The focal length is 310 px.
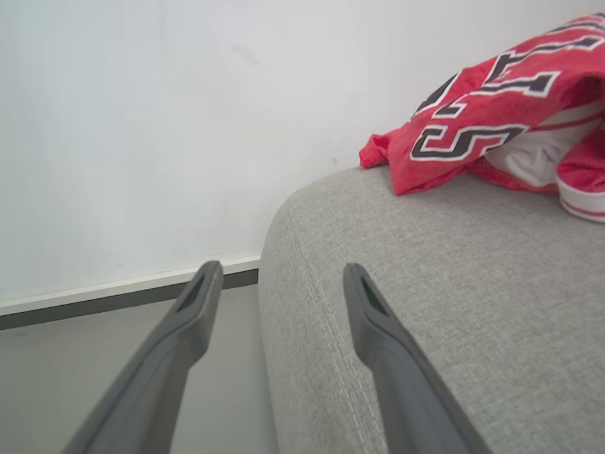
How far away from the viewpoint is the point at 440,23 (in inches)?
19.33

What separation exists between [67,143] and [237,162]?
259mm

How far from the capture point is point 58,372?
50.1 centimetres

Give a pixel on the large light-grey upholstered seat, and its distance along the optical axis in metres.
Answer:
(482,315), 0.146 metres

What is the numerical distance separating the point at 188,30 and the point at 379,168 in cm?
33.5

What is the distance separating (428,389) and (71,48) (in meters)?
0.548

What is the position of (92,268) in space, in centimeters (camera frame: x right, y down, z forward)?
(-40.8, 8.0, 57.1)

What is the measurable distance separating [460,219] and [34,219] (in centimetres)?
63.2

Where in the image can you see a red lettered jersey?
[513,76]

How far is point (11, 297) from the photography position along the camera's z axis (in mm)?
559

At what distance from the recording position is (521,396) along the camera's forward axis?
116mm

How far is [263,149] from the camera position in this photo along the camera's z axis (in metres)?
0.530

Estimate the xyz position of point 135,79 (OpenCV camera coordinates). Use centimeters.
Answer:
(-23.8, -21.0, 43.8)

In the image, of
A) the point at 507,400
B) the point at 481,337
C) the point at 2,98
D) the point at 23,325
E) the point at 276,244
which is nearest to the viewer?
the point at 507,400

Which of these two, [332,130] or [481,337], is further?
[332,130]

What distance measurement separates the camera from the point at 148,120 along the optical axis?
468mm

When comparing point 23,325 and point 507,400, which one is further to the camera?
point 23,325

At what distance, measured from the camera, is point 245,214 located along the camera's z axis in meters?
0.585

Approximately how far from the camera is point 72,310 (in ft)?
1.965
